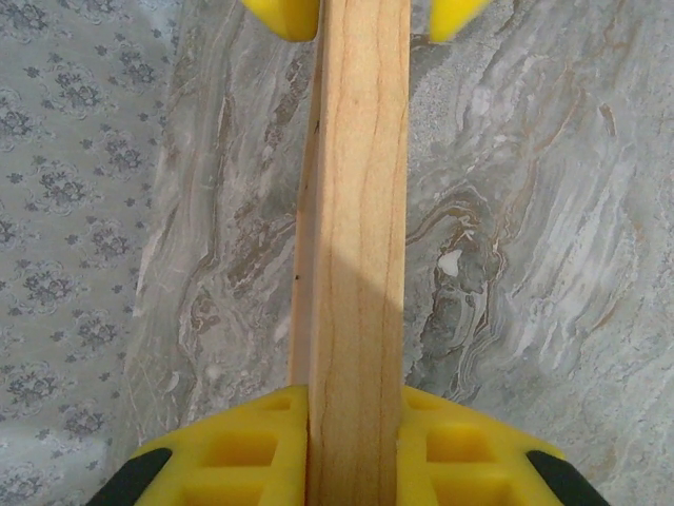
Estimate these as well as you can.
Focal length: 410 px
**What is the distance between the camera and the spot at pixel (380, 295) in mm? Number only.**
69

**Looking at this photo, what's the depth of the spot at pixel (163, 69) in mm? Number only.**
565

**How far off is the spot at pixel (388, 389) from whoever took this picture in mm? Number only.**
68

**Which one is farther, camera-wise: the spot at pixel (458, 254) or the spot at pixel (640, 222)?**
spot at pixel (458, 254)

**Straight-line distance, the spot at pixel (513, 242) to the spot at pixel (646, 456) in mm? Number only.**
158

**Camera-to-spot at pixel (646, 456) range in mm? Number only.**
257

